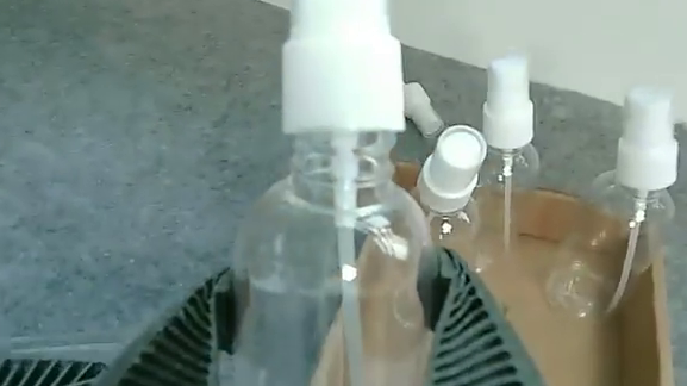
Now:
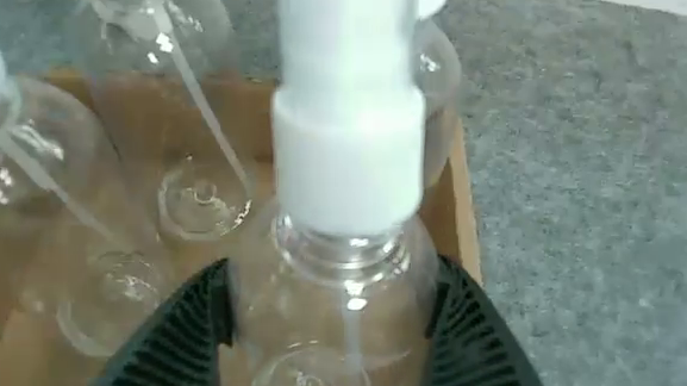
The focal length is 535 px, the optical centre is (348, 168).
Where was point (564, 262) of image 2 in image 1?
out of view
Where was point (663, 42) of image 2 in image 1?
out of view
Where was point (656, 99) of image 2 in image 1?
out of view
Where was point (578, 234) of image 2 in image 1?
out of view
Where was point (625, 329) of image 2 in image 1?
out of view
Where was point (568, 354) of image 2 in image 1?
out of view
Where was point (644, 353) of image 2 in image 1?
out of view
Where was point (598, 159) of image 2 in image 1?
out of view
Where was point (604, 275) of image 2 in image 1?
out of view
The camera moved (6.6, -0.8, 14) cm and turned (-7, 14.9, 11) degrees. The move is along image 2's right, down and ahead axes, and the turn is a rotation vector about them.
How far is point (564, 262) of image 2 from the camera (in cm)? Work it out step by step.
In image 1: out of view, so can't triangulate
Estimated depth ≈ 20.2 cm
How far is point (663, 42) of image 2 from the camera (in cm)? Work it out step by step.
In image 1: out of view, so can't triangulate
Estimated depth ≈ 27.6 cm
